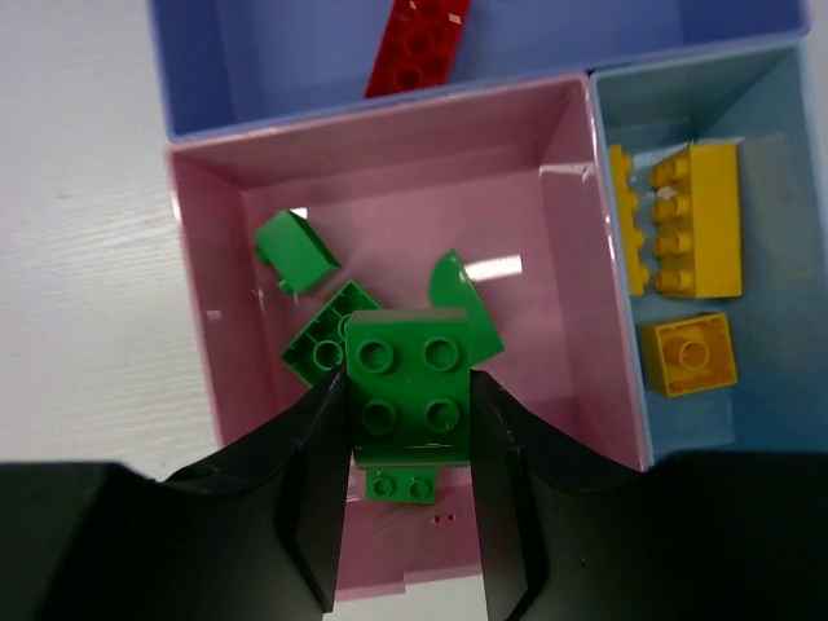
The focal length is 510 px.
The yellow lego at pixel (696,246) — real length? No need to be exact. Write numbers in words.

six centimetres

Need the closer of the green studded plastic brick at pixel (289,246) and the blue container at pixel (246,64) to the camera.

the green studded plastic brick

